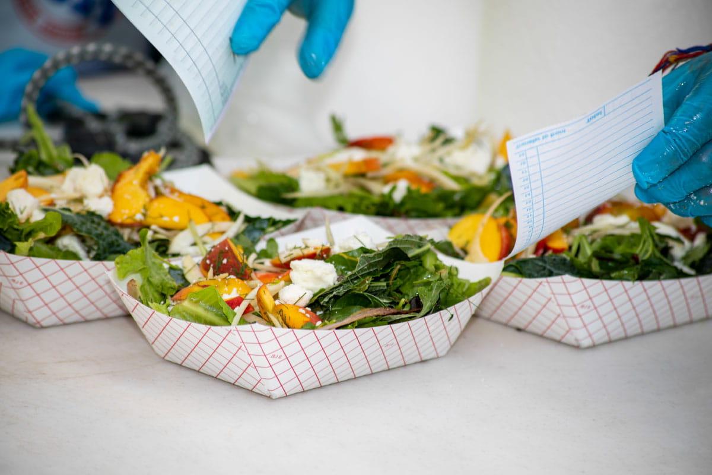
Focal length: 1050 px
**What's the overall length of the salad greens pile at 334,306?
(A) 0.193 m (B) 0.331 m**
(A)

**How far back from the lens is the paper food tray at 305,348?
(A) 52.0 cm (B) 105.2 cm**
(A)

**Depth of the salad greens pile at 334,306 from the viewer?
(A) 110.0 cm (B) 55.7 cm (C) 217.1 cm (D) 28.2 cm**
(B)

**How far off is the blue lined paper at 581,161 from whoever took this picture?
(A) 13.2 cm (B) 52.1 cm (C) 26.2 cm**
(B)

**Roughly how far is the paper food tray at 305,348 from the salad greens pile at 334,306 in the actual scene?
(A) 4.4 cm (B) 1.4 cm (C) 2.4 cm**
(A)

